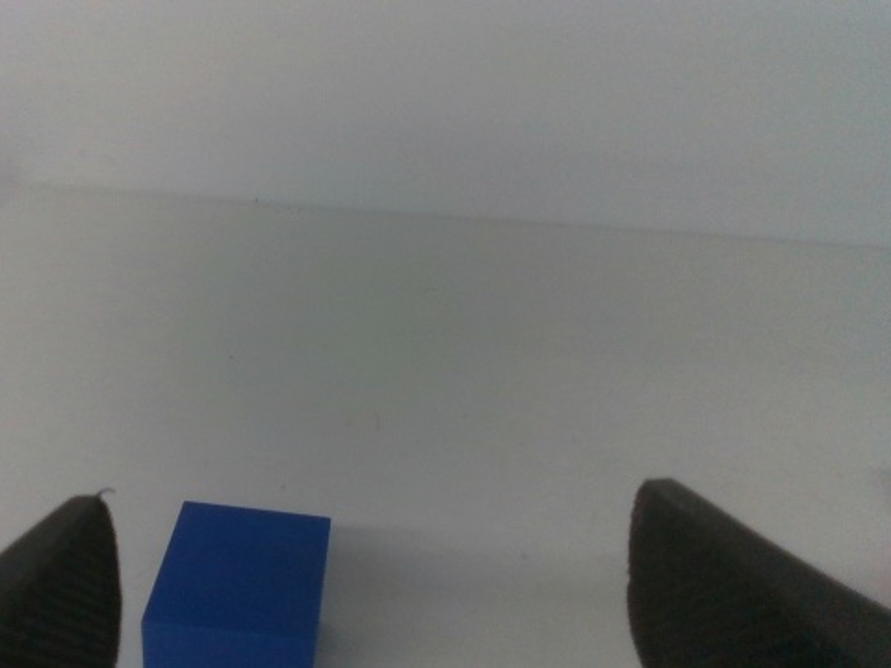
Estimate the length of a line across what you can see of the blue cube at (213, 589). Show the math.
True size ≈ 5.0 cm
Endpoints: (155, 582), (319, 602)
Apparent size = sqrt((319 - 155)^2 + (602 - 582)^2) = 165 px
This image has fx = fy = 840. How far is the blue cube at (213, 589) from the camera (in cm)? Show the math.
Depth = focal length * true size / apparent size = 840 * 5.0 / 165 = 25.5 cm
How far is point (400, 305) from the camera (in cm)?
51.0
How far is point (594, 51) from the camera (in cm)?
56.2
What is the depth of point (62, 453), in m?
0.377
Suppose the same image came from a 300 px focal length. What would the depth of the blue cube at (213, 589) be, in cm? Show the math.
Depth = focal length * true size / apparent size = 300 * 5.0 / 165 = 9.1 cm
